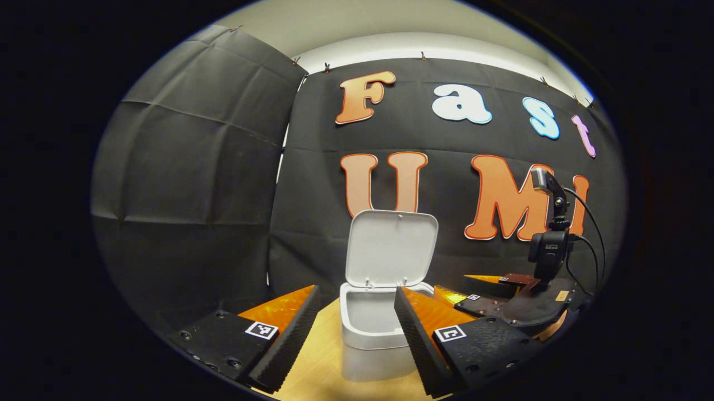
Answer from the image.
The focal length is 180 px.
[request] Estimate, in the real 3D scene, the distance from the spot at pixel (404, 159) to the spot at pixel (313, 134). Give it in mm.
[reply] Around 473 mm.
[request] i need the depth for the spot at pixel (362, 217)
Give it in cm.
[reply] Around 39.3 cm.
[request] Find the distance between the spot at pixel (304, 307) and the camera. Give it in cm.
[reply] Around 10.1 cm.
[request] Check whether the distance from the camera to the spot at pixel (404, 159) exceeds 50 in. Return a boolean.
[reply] False
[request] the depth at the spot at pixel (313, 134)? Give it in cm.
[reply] Around 82.3 cm.
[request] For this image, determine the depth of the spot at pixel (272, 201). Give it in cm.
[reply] Around 82.6 cm.
